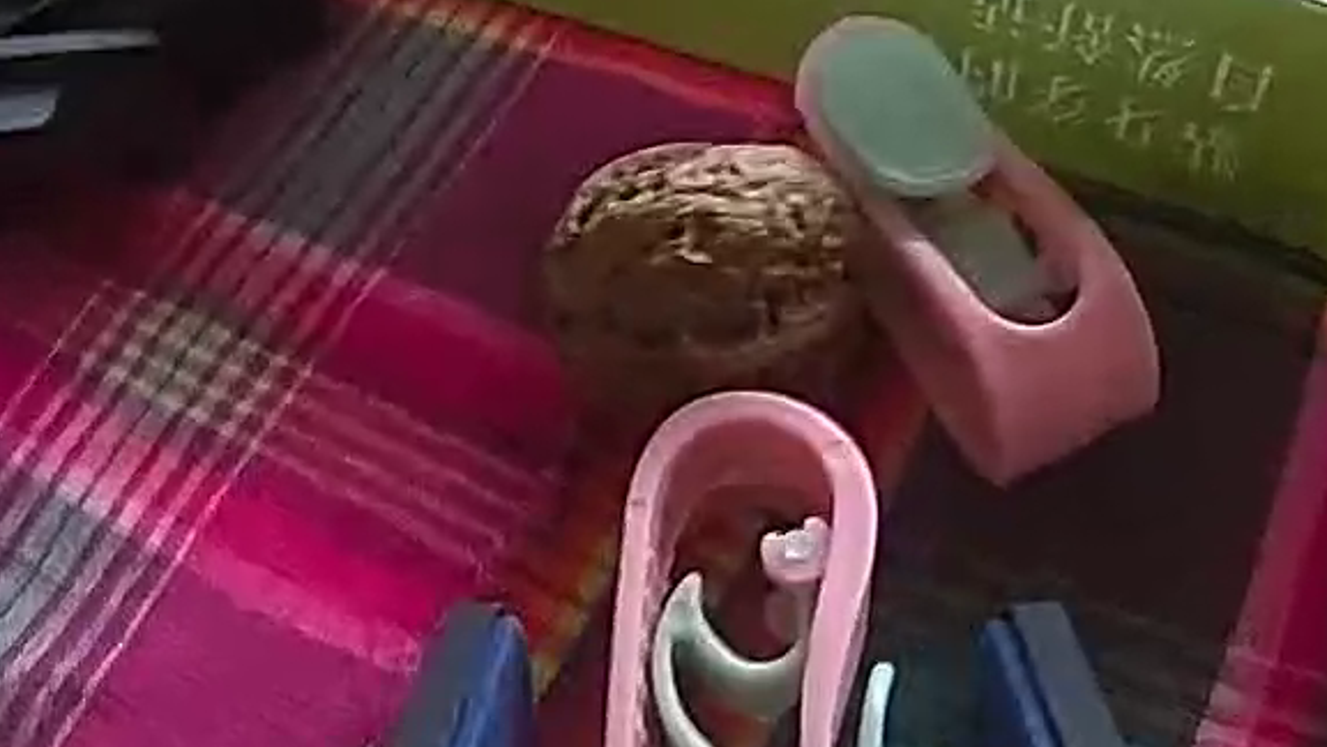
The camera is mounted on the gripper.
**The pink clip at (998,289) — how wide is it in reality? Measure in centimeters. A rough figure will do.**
2 centimeters.

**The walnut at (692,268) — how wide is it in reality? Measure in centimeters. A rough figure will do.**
3 centimeters.

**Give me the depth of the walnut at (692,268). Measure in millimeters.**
128 millimeters.

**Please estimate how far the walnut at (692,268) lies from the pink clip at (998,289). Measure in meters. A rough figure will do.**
0.03 meters.

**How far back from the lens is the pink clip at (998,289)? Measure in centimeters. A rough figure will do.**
13 centimeters.

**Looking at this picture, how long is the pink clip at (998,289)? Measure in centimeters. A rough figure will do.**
5 centimeters.

